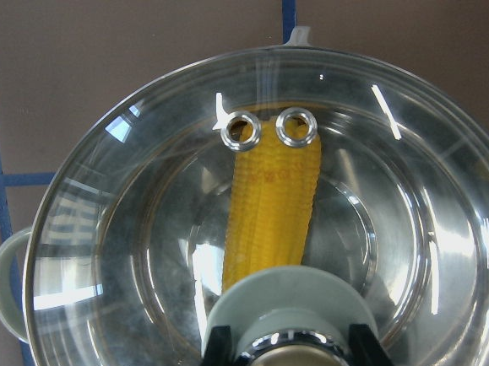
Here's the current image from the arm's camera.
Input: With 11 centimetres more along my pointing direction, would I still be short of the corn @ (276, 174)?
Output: no
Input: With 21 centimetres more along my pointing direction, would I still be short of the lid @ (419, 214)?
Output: no
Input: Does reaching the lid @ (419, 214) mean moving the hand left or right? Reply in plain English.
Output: The lid @ (419, 214) lies to the gripper's right.
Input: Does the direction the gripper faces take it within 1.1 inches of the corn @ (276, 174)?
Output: no
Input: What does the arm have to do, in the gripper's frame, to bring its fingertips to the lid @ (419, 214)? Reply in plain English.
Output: Shift 9.2 centimetres right, 4.2 centimetres up and 10.0 centimetres forward.
